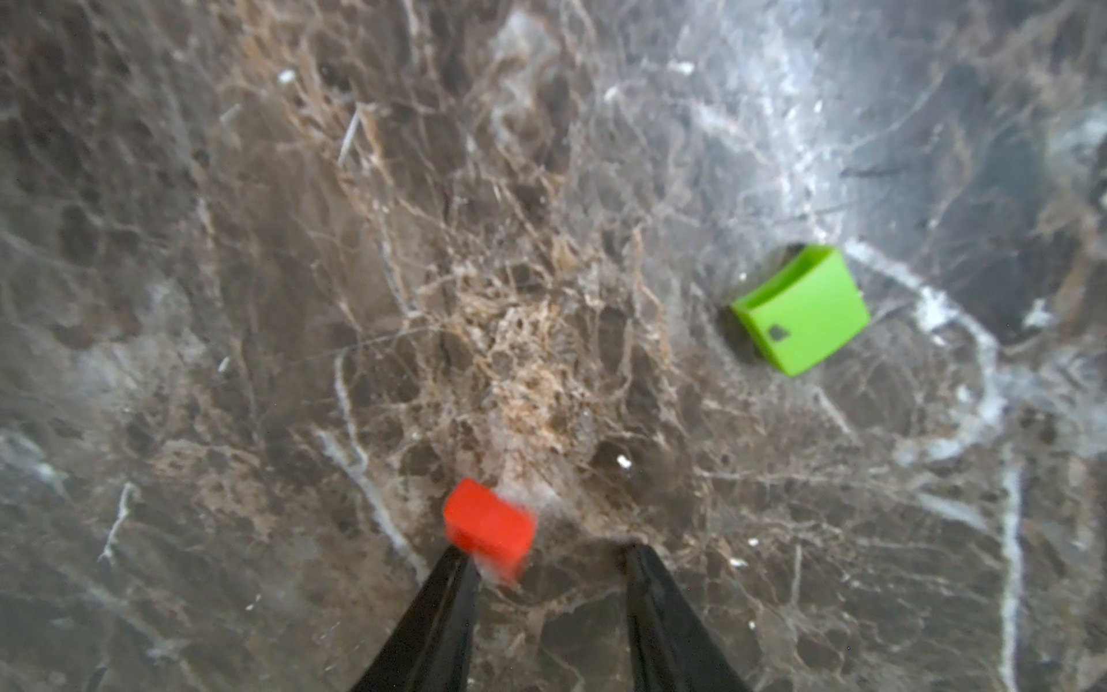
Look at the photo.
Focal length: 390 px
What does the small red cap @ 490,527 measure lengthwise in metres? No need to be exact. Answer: Roughly 0.02 m at its longest.
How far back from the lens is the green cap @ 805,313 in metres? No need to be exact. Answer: Approximately 0.07 m.
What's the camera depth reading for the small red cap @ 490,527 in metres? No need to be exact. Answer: 0.09 m, roughly.
